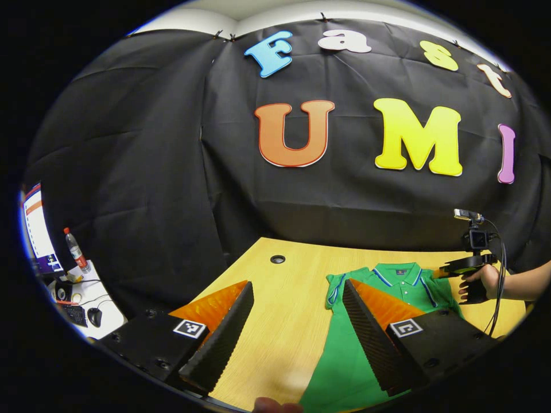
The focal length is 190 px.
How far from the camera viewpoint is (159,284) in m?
0.625

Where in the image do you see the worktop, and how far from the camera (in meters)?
(279, 310), 0.392 meters

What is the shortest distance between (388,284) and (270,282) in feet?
1.147

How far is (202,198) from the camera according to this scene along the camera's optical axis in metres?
0.729

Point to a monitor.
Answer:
[38,229]

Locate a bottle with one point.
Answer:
[74,249]

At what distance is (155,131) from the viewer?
20.52 inches

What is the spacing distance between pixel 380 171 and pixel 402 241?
0.310 meters

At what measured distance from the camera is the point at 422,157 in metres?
0.448

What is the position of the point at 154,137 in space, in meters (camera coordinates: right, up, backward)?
(-0.460, 0.285, -0.528)

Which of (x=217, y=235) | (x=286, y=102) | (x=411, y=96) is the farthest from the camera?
(x=217, y=235)

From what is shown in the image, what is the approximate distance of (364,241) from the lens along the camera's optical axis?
616 millimetres

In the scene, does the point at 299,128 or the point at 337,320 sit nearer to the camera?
the point at 337,320

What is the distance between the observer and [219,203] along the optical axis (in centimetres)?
77.8

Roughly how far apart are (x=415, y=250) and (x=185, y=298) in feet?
3.445

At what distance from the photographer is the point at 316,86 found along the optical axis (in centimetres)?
54.2

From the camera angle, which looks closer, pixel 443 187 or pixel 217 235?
pixel 443 187

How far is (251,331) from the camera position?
1.070ft

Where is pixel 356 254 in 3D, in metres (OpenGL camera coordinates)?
(0.287, -0.197, -0.590)

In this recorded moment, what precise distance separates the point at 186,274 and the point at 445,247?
1.117 meters

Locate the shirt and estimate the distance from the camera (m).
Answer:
(394,287), 0.390 m
